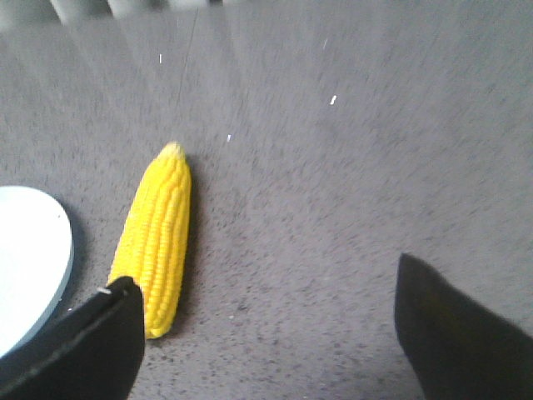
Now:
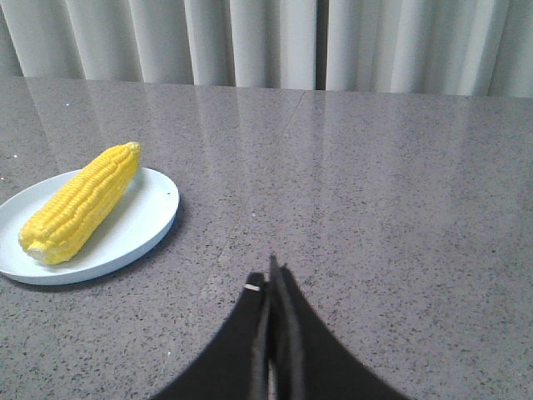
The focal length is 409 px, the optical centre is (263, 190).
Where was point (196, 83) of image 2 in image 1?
[63, 19]
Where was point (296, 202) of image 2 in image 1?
[212, 189]
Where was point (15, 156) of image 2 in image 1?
out of view
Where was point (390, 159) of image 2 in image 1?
[308, 99]
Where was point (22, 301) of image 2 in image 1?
out of view
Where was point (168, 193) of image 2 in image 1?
[58, 216]
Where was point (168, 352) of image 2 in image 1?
out of view
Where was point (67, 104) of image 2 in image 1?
out of view
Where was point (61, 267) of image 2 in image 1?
out of view
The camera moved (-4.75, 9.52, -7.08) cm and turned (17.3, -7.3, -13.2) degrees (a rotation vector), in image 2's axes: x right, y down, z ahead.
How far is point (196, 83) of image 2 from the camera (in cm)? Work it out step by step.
Match in image 1: (63, 19)
Lens distortion: small
With the camera's turn undone = (63, 19) rotated by (-17.3, 7.3, 13.2) degrees = (162, 125)
Parallax in y = 125 - 83 = 42 px
Pixels from centre = 125 - 190 = -65 px
Depth = (focal length * move down - pixels from centre * move ahead) / parallax = (409 * 9.52 - (-65) * (-7.08)) / 42 = (3893.68 - 460.2) / 42 = 3433.48 / 42 = 81.7 cm
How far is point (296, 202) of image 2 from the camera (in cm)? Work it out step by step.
Match in image 1: (212, 189)
Lens distortion: small
With the camera's turn undone = (212, 189) rotated by (-17.3, 7.3, 13.2) degrees = (250, 309)
Parallax in y = 309 - 202 = 107 px
Pixels from centre = 309 - 190 = 119 px
Depth = (focal length * move down - pixels from centre * move ahead) / parallax = (409 * 9.52 - 119 * (-7.08)) / 107 = (3893.68 - (-842.52)) / 107 = 4736.2 / 107 = 44.3 cm
